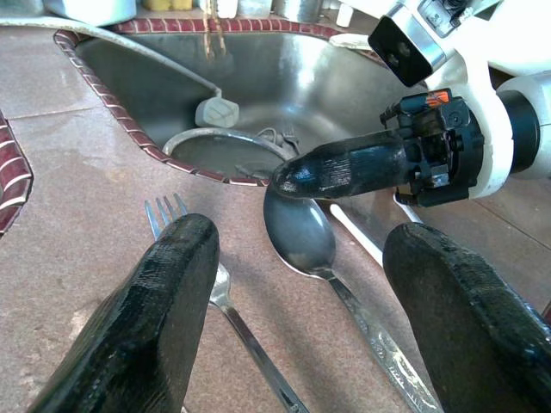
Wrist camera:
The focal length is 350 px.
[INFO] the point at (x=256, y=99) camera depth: 59.7 centimeters
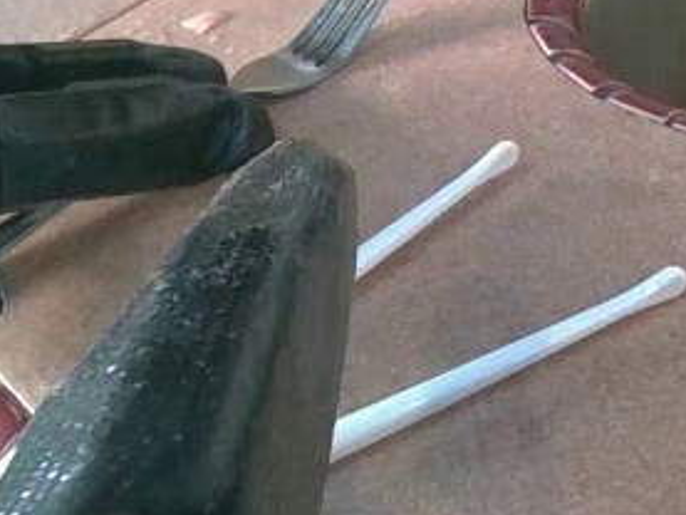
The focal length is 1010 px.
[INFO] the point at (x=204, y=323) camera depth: 7.1 centimeters
